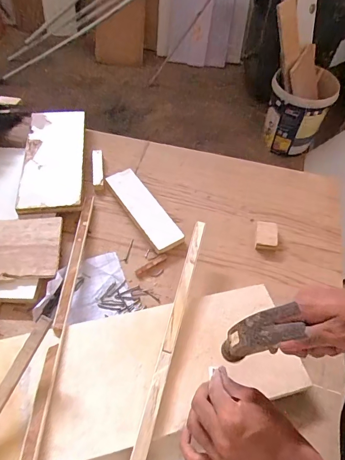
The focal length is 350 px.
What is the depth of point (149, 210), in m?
0.68
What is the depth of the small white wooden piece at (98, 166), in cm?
75.1
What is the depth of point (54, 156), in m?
0.72
